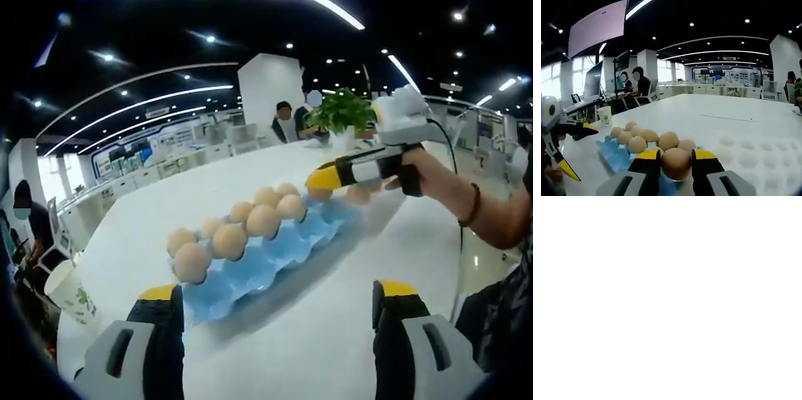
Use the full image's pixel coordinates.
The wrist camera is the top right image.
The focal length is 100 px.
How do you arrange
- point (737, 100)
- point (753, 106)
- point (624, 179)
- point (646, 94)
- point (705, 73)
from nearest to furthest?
1. point (624, 179)
2. point (753, 106)
3. point (737, 100)
4. point (646, 94)
5. point (705, 73)

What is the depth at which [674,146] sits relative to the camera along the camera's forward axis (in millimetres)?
165

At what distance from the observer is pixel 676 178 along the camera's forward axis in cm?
7.6

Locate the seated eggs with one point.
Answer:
(637,144)

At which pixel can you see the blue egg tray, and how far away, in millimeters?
[613,157], 144 millimeters

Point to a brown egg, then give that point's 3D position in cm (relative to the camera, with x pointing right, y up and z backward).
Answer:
[676, 163], at (0.4, -6.8, -8.3)

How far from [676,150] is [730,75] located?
21.515 feet

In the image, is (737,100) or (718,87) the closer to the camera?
(737,100)

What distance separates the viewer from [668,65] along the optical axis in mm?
5949

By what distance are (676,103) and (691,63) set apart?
18.916 ft

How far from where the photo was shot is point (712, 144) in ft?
0.55

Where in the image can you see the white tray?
(756, 158)

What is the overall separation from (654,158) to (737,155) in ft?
0.49

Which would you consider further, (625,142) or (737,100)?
(737,100)

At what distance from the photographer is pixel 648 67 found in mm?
4257

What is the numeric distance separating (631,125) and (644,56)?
4527mm

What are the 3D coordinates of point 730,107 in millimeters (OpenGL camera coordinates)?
(353, -52, -495)

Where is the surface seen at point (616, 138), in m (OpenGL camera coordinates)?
(-0.142, -0.100, -0.200)

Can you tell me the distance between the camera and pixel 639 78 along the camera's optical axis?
1886mm

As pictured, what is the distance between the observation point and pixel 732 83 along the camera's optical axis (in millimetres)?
2679

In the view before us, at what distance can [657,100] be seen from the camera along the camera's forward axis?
7.507 ft
